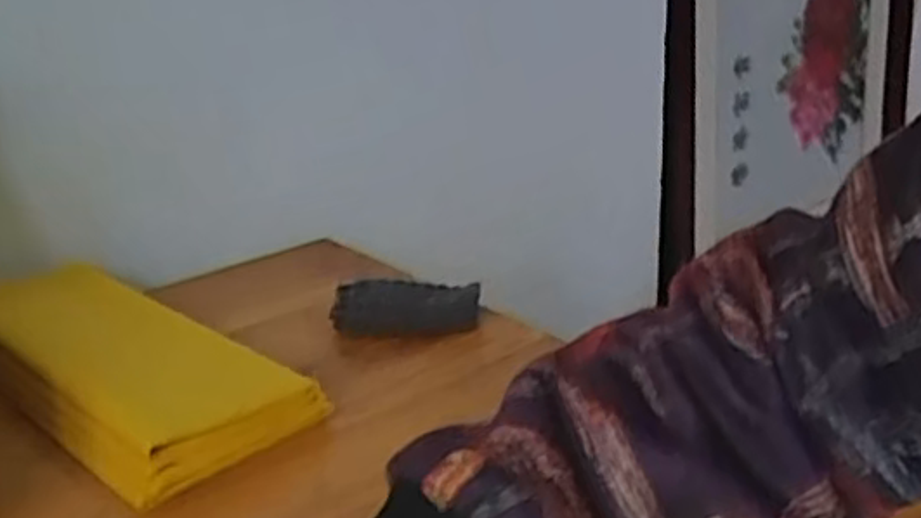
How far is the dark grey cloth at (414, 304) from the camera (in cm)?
74.0
